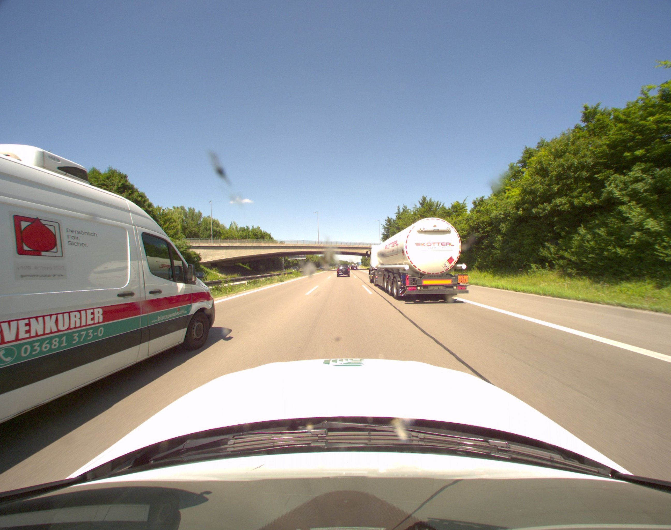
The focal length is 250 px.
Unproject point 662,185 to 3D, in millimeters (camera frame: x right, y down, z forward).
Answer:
(13909, -3348, 10851)

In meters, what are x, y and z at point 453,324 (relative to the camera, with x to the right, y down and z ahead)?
(2.89, 1.53, 6.39)

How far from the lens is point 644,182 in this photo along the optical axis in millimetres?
11360

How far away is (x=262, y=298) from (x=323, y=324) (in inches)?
260

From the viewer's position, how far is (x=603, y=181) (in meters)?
14.3

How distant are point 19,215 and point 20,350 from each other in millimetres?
1171

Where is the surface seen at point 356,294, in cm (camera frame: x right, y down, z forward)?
(86, 163, 1324)

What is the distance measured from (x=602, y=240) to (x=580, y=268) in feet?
8.40

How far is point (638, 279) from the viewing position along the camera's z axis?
1160cm

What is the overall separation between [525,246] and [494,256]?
3394mm

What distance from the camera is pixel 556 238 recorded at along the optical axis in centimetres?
1856

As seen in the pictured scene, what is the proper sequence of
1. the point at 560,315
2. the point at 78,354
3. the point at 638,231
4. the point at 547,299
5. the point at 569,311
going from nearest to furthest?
the point at 78,354 < the point at 560,315 < the point at 569,311 < the point at 547,299 < the point at 638,231

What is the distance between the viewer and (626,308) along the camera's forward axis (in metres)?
8.44

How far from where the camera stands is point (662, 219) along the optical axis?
1081 centimetres

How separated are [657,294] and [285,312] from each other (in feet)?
47.9

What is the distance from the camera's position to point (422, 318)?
7.09m

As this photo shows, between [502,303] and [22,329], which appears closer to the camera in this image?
[22,329]

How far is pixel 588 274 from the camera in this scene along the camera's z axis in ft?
46.6

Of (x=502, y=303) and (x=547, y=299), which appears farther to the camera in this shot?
(x=547, y=299)

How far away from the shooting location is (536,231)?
18006mm

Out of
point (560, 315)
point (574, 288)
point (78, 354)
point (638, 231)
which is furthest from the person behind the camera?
point (574, 288)

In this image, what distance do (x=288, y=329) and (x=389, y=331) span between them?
2432mm

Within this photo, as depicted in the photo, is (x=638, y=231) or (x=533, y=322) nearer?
(x=533, y=322)
